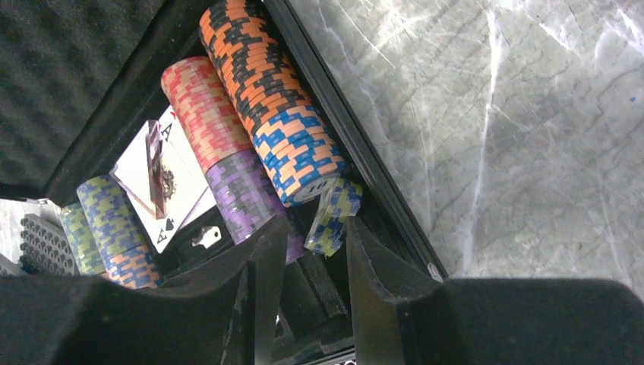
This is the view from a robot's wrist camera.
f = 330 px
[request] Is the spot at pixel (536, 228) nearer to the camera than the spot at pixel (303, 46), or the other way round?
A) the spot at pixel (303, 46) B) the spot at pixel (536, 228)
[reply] B
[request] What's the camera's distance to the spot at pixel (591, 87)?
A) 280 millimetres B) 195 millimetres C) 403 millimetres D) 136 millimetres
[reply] D
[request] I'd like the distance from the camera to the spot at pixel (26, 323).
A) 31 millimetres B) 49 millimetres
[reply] A
